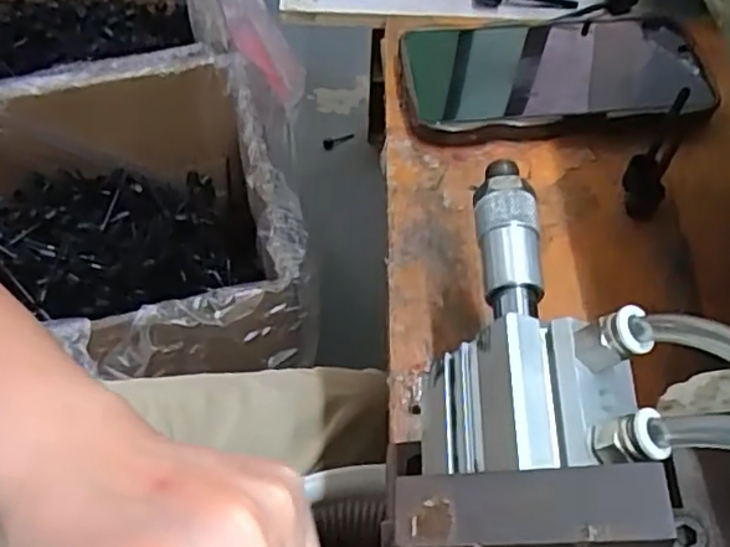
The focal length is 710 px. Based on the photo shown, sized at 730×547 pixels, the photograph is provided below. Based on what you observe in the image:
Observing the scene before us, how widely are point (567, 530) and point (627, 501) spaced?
0.054 ft

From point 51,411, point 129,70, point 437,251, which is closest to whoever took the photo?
point 51,411

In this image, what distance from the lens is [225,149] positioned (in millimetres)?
850

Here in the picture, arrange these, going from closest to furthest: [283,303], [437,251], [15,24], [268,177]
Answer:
[437,251]
[283,303]
[268,177]
[15,24]

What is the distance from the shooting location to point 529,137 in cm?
37.9

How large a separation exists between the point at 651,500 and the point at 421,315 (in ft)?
0.539

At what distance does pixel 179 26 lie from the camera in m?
1.071

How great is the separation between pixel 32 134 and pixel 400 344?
0.629m

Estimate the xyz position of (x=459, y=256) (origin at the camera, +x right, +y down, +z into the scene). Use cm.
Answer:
(4.6, -0.8, 34.5)

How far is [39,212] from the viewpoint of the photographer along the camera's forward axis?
79.5 cm

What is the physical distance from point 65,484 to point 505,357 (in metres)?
0.134

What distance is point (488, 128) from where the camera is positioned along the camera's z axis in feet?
1.234

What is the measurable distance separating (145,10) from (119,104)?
35.5 centimetres

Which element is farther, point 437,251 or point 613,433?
point 437,251

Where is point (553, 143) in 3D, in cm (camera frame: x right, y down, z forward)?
(9.9, -6.8, 38.2)

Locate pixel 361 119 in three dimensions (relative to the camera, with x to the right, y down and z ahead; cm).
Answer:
(-0.7, -28.9, 136.6)

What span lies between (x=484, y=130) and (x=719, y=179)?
12.7 cm

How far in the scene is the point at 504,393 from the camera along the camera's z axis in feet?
0.736

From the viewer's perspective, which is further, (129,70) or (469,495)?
(129,70)

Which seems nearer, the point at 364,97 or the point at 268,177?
the point at 268,177

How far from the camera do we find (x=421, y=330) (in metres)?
0.323

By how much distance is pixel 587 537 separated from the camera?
174mm

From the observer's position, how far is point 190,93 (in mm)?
787
